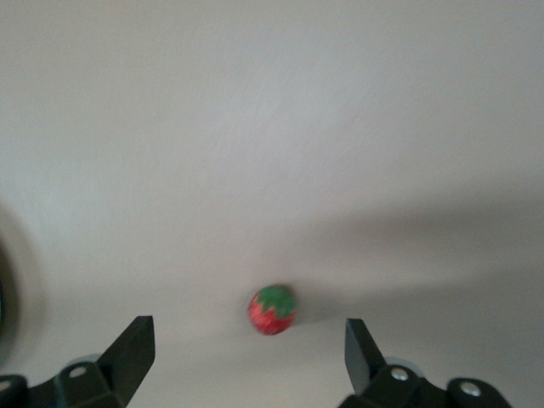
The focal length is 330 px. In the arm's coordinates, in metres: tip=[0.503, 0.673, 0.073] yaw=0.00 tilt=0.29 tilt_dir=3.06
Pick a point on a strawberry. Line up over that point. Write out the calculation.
Strawberry: at (272, 309)
Where the gripper would land: (288, 279)
Gap right in the picture ≈ -0.007 m
Gap up in the picture ≈ -0.015 m
Picture right, in the arm's axes = (cos(yaw), sin(yaw)) = (cos(0.00), sin(0.00)) = (1.000, 0.000)
Picture up, in the arm's axes = (-sin(yaw), cos(yaw)) = (0.000, 1.000)
Move = gap right × picture right + gap up × picture up = -0.007 × (1.000, 0.000) + (-0.015) × (0.000, 1.000) = (-0.007, -0.015) m
Goal = tip + move = (0.503, 0.673) + (-0.007, -0.015) = (0.496, 0.658) m
Distance to move = √((-0.007)² + (-0.015)²) = 0.017 m
Lined up to begin with (within 0.02 m)? 0.017 < 0.02, so yes
